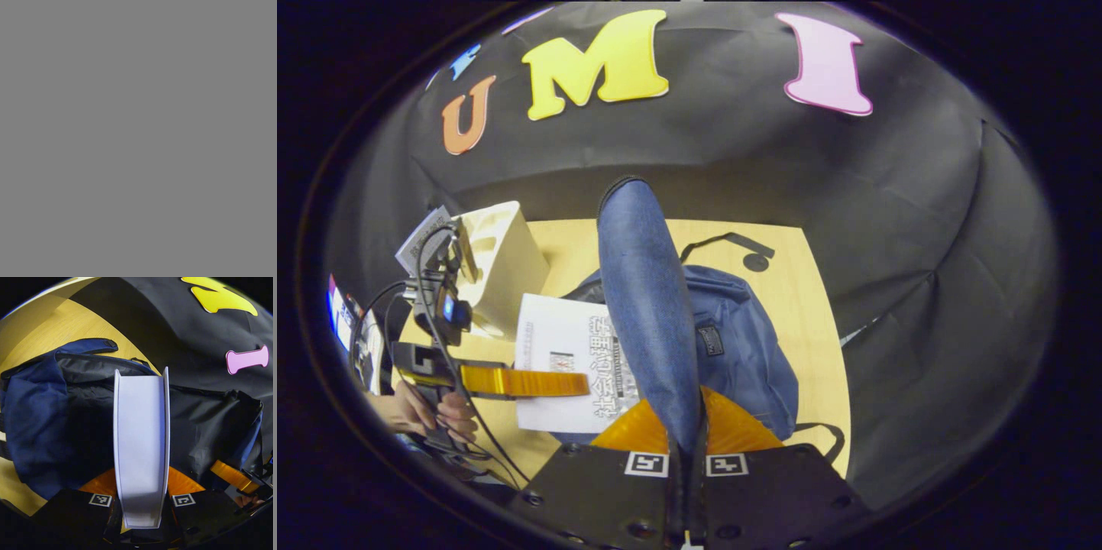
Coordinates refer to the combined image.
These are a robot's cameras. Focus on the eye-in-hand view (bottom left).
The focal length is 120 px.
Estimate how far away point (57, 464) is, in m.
0.12
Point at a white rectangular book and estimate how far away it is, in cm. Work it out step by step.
Position in the image: (141, 444)
Opposite edges: (113, 448), (169, 448)
Size in the image = 169 - 113 = 56 px
Physical size ≈ 4.3 cm
Distance from the camera = focal length · physical size / size in the image = 120 · 4.3 / 56 = 9.2 cm
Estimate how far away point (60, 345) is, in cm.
15.8
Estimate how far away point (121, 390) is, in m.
0.09
